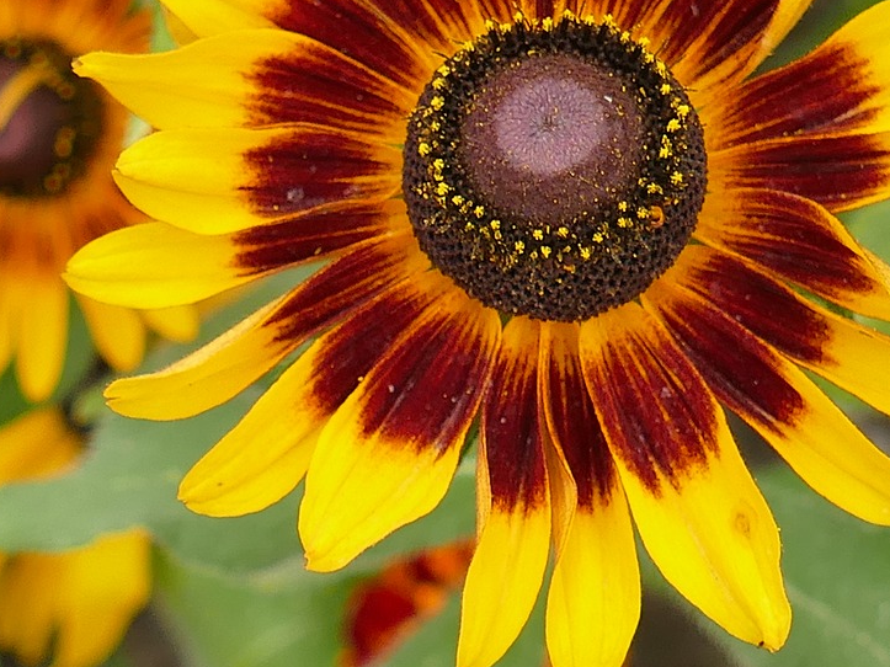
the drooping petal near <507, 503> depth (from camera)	7.3 in
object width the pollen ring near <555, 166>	0.9 in
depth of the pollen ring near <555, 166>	7.3 in
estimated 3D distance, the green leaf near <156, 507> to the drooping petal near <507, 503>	2.1 in
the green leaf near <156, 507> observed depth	8.8 in
